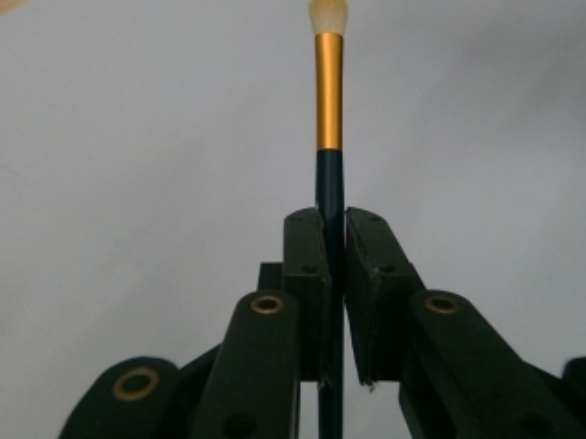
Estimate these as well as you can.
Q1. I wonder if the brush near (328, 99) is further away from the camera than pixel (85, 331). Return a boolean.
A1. False

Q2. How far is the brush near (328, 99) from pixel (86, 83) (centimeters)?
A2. 22.8 centimeters

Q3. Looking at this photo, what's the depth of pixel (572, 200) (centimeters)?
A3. 21.6 centimeters

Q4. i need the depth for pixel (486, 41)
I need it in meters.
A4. 0.284 meters

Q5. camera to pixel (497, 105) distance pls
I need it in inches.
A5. 9.9 inches

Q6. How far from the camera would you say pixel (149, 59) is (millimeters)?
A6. 273 millimeters

